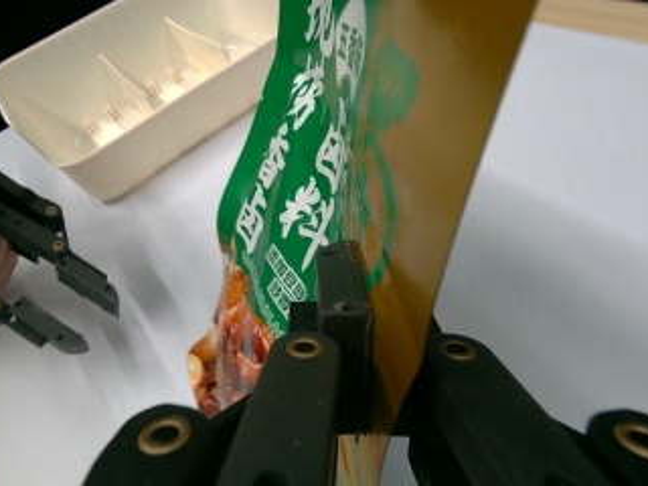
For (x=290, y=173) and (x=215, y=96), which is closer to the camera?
(x=290, y=173)

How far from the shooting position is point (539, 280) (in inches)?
8.92

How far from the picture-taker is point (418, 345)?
6.3cm

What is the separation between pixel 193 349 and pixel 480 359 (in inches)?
8.45

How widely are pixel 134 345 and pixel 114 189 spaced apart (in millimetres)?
147

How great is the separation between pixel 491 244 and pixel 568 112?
124mm

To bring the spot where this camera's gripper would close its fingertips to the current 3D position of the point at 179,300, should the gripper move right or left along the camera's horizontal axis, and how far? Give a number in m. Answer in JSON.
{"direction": "left", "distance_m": 0.098}

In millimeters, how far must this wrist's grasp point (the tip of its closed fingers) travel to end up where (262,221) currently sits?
67

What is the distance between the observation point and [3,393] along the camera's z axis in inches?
10.61

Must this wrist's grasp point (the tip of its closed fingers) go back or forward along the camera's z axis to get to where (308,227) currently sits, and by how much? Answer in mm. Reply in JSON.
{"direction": "forward", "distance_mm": 33}

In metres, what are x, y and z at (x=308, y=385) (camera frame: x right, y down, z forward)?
(-0.002, 0.020, 0.062)

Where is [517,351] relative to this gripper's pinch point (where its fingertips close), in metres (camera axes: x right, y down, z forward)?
(0.085, 0.042, 0.095)

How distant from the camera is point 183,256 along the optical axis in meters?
0.303

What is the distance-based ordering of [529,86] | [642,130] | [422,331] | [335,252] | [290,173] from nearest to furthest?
[422,331] < [335,252] < [290,173] < [642,130] < [529,86]

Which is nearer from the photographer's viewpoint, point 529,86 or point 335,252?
point 335,252

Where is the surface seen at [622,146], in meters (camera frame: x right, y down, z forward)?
(0.179, -0.058, 0.269)

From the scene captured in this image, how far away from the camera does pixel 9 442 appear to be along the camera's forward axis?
247 millimetres

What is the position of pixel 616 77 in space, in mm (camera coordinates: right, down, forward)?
(200, -113, 307)

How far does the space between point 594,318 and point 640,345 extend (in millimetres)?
20

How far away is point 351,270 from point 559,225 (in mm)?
195

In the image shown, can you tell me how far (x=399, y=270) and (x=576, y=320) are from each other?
0.181m

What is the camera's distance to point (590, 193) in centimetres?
25.3

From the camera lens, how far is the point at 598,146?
0.273 metres

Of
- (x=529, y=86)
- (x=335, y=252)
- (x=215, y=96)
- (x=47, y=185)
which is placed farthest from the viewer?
(x=47, y=185)

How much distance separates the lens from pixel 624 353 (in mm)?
198

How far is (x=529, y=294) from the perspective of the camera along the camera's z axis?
22.3 cm

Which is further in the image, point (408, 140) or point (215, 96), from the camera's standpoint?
point (215, 96)
